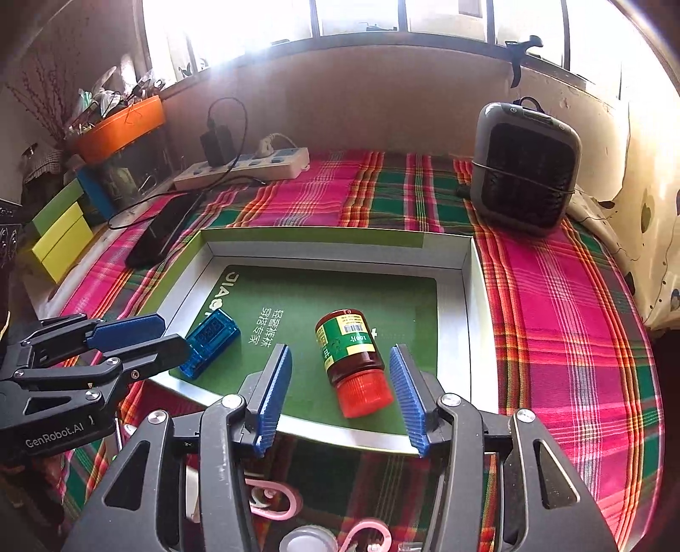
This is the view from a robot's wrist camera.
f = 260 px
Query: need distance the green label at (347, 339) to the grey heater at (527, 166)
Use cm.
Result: 23.4
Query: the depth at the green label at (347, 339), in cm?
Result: 13.6
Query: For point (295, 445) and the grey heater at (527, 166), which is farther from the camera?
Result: grey heater at (527, 166)
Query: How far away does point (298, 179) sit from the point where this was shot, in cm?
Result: 35.3
